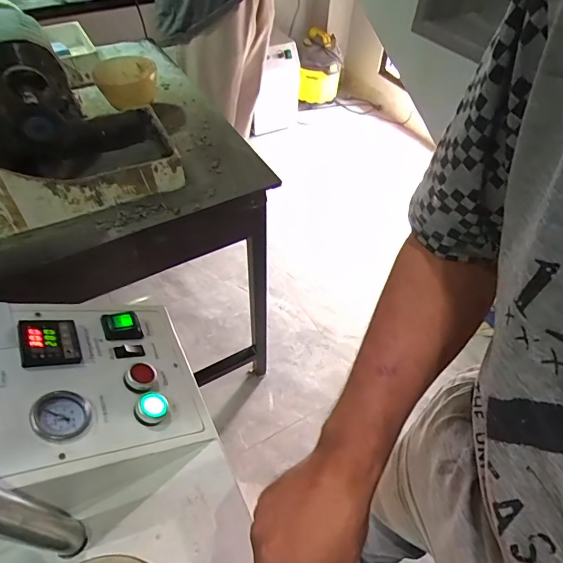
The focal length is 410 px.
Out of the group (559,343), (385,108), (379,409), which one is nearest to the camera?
(559,343)

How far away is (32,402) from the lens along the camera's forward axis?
0.34 meters

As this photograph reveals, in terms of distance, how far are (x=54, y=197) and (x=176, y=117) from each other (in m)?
0.35

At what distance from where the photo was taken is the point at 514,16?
219mm

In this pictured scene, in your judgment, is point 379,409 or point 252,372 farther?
point 252,372

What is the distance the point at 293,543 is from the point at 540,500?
15.3 centimetres

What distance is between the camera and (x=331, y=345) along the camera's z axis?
143.5 cm

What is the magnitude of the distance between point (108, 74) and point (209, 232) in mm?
423

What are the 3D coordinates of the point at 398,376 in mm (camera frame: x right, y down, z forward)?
(92, 75, 321)

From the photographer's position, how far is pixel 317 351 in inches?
55.67

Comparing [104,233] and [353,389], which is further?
[104,233]

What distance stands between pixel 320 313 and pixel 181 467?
1165 millimetres

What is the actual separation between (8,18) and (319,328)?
1.17 metres

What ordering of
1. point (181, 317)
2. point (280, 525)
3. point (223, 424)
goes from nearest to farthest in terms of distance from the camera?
point (280, 525) < point (223, 424) < point (181, 317)

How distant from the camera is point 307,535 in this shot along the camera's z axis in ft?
0.91

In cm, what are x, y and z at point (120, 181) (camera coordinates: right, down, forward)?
(-26.3, -16.3, 66.8)

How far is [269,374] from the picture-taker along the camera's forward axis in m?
1.35

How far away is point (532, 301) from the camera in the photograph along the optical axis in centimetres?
21.2

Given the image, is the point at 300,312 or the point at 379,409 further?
the point at 300,312

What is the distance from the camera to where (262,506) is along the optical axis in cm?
31.2

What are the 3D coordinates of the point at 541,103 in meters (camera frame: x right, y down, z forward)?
(0.134, -0.092, 0.210)

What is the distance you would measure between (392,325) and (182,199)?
484 mm

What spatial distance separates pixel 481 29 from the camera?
0.94 meters
